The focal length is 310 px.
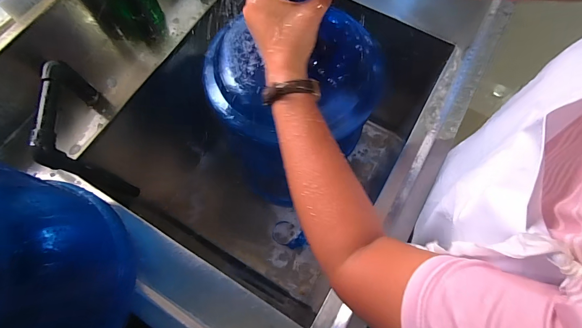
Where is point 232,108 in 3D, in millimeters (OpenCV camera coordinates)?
(-76, -71, 395)

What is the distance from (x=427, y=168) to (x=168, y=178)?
655 mm

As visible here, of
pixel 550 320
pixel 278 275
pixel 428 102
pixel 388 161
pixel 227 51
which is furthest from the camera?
pixel 388 161

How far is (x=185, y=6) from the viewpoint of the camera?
56.7 centimetres

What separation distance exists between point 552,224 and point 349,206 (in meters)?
0.154

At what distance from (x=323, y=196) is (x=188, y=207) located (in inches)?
23.38

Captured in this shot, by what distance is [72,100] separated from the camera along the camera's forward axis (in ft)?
1.629

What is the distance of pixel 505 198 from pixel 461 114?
1.070ft

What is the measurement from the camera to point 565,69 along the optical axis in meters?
0.241

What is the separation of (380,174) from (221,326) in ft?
1.838

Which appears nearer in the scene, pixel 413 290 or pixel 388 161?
pixel 413 290

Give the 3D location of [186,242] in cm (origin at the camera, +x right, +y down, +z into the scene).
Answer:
(-23.6, 17.7, 68.9)

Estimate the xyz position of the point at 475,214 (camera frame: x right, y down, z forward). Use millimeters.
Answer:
(135, 37, 223)

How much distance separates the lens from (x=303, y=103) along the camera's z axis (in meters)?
0.318

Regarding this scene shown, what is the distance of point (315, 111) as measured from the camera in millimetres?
319

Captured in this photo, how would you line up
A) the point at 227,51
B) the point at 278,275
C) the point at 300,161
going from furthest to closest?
the point at 278,275 → the point at 227,51 → the point at 300,161

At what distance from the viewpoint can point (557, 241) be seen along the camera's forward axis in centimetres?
16.1

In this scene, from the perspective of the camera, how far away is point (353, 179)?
318 millimetres

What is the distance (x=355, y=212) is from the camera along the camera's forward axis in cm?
29.9

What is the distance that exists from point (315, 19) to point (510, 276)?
0.272 m

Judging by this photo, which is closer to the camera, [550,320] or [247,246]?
[550,320]

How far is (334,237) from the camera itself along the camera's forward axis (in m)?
0.285

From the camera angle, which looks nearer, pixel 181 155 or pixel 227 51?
pixel 227 51
